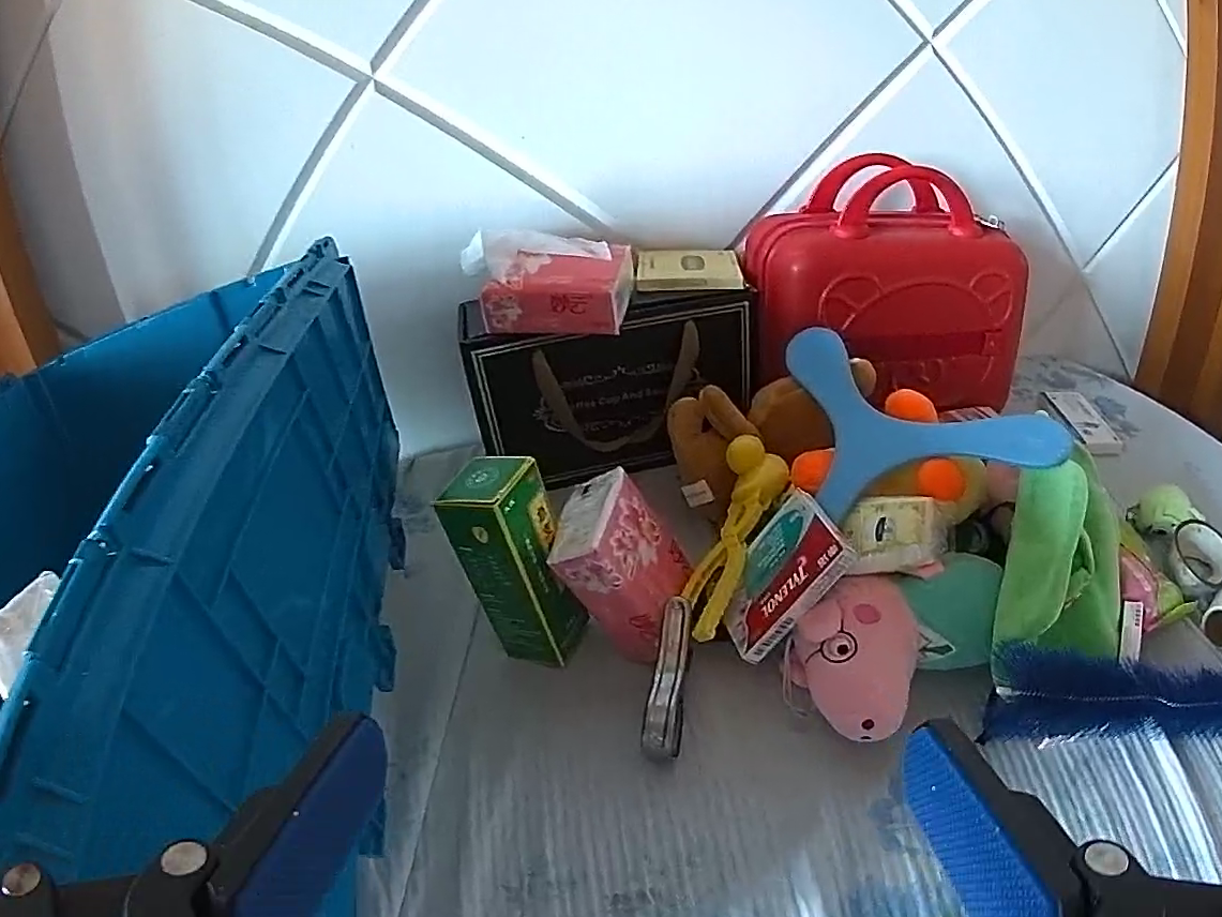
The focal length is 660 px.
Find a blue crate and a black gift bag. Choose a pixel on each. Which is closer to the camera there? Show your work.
Blue crate: at (192, 582), depth ≈ 20.7 cm
Black gift bag: at (609, 378), depth ≈ 58.0 cm
Depths: 20.7 < 58.0
Answer: blue crate
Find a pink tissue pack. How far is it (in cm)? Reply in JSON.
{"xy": [625, 566], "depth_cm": 43.7}
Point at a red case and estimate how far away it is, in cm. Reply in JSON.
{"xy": [888, 292], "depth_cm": 54.0}
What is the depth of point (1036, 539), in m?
0.379
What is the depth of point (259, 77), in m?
0.427
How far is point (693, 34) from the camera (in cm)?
51.0
